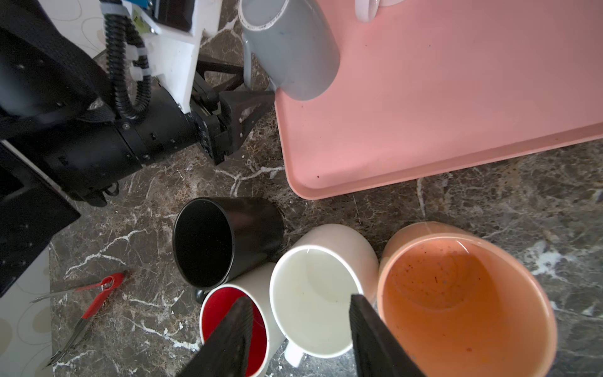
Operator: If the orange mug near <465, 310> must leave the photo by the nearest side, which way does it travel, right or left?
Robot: right
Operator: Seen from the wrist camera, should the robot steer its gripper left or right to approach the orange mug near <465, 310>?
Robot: right
